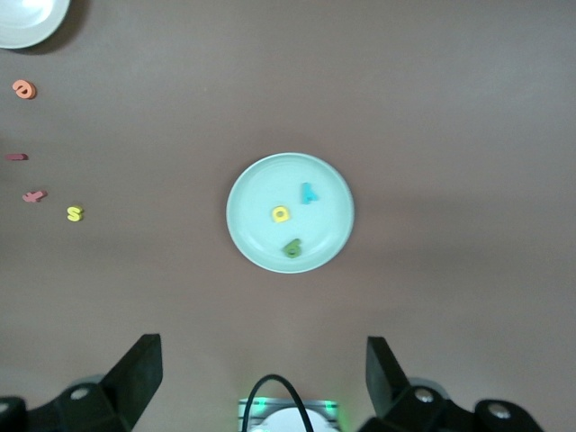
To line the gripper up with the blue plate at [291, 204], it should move 1.6 cm right and 3.3 cm up.
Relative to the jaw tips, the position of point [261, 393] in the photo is lower.
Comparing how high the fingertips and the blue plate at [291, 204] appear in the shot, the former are lower.
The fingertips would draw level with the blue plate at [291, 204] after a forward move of 40.7 cm.
